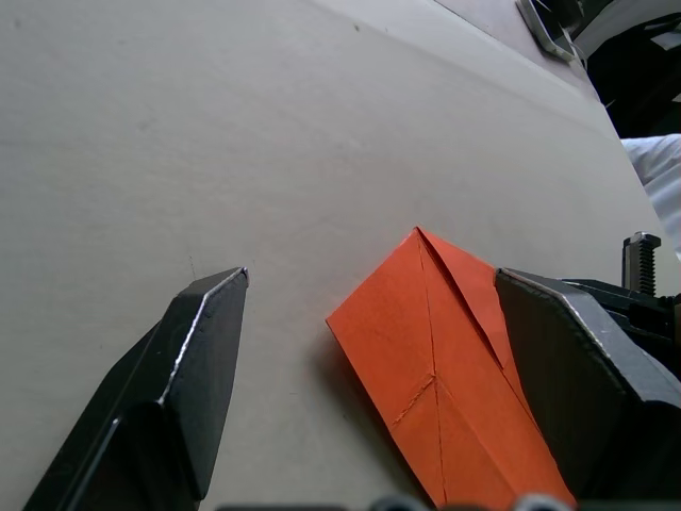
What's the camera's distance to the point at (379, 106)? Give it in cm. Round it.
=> 19 centimeters
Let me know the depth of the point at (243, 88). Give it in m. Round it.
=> 0.14 meters
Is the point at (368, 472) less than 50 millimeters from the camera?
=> No
